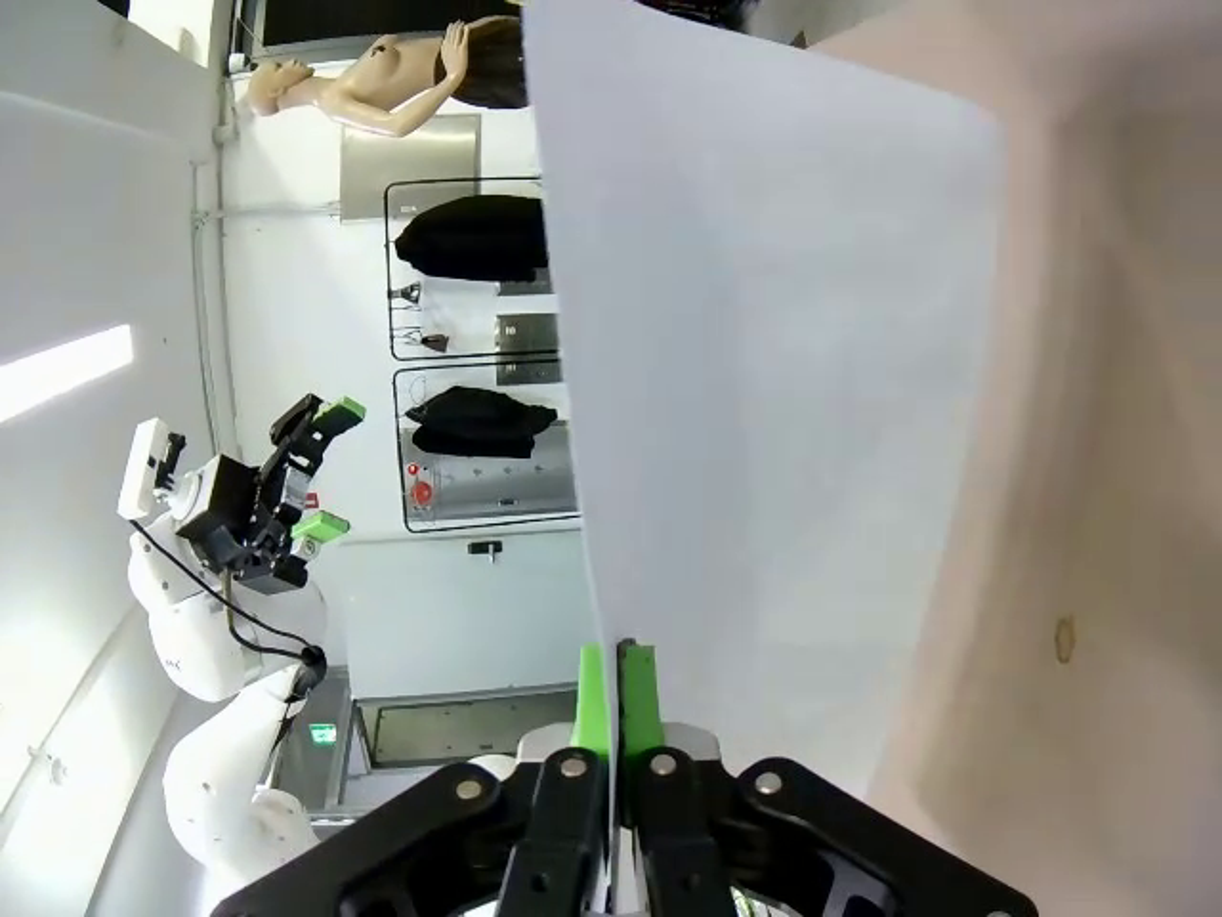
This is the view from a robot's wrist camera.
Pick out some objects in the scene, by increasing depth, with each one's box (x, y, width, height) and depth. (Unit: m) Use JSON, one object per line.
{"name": "mannequin", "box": [246, 17, 283, 121], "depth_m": 1.601}
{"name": "black jacket", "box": [395, 195, 153, 88], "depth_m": 3.444}
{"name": "black clothing rack", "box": [382, 174, 174, 187], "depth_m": 3.820}
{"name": "black clothing rack", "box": [393, 352, 187, 181], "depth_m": 3.935}
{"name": "green exit sign", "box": [309, 724, 29, 21], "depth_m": 4.299}

